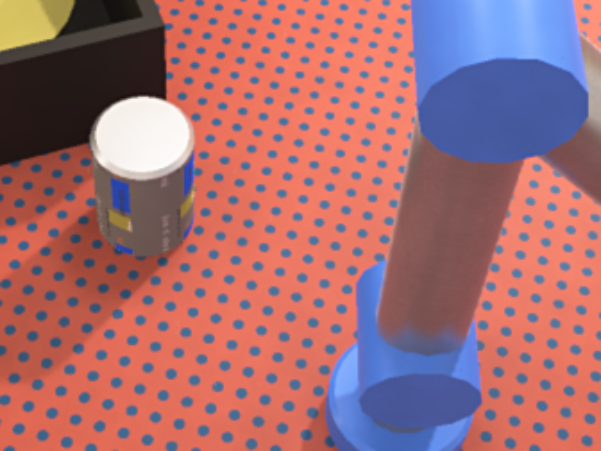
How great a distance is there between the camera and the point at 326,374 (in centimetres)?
97.6

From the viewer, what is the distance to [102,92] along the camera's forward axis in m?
1.028

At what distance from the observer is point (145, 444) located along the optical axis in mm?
937

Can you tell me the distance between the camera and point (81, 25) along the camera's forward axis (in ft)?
3.733

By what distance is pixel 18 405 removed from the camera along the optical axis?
94.6 centimetres

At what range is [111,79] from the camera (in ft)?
3.345

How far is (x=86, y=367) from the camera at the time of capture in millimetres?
966

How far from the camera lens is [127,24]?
3.244 feet
